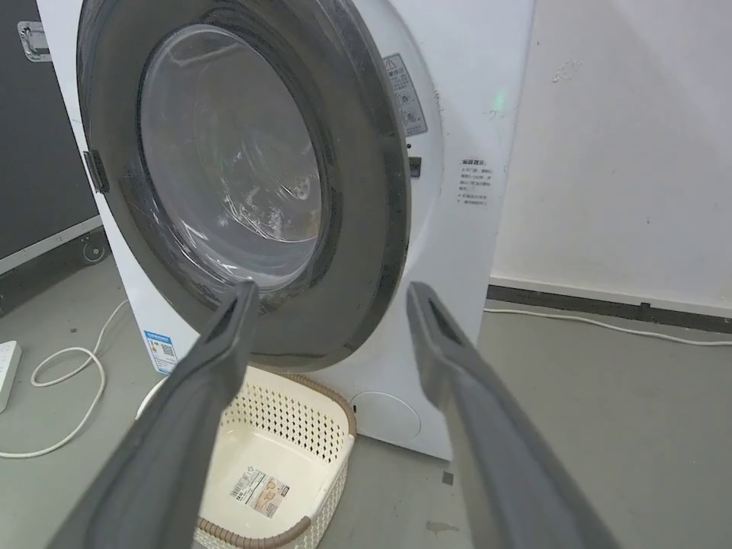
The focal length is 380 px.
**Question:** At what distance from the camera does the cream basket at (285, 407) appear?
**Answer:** 627 mm

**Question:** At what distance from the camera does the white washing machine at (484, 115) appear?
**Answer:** 363 mm

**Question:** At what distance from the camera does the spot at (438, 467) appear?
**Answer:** 636 mm

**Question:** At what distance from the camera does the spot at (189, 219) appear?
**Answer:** 540 mm

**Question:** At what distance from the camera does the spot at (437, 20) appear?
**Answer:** 338 mm

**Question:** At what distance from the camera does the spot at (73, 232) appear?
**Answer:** 1133 mm

